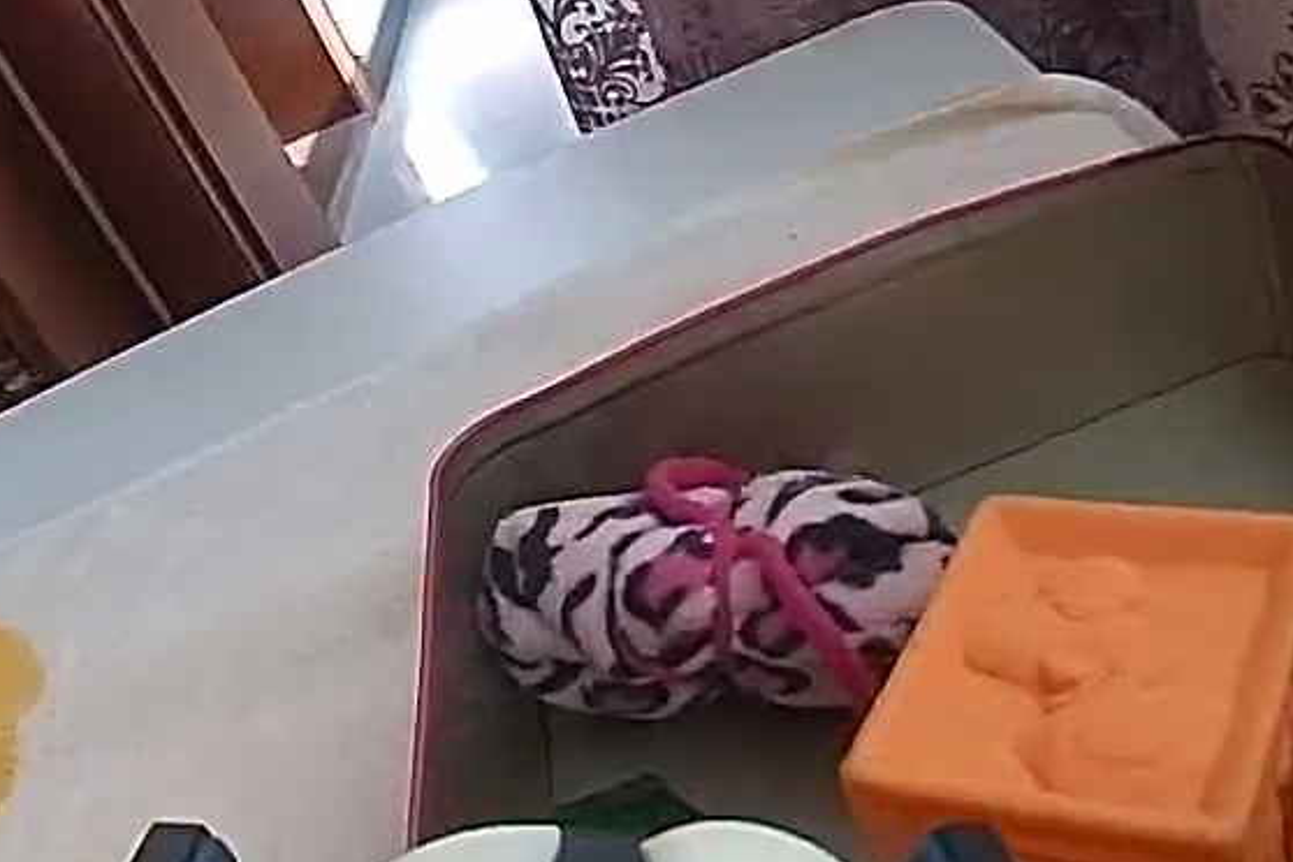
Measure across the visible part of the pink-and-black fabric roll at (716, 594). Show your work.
Physical size ≈ 4.6 cm
Opposite edges: (716, 459), (716, 703)
Size in the image = 703 - 459 = 244 px
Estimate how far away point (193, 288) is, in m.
1.657
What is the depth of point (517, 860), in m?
0.105
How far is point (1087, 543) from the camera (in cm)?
19.0
